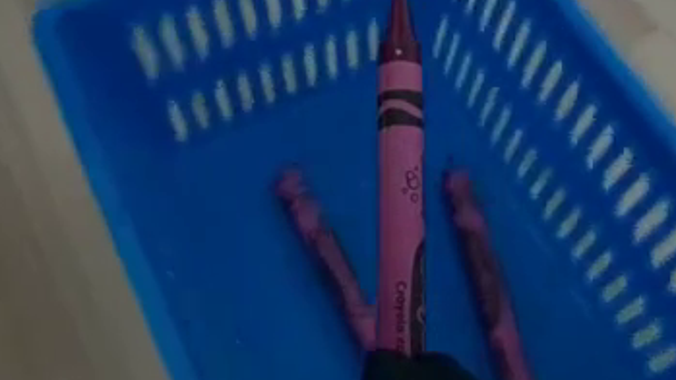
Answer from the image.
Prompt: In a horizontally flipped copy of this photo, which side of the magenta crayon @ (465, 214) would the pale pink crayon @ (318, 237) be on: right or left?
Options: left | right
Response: right

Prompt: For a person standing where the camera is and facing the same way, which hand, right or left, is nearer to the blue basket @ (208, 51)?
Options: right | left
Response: left

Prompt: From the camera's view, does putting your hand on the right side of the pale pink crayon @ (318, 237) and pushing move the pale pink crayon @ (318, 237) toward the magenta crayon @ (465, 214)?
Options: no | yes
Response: no

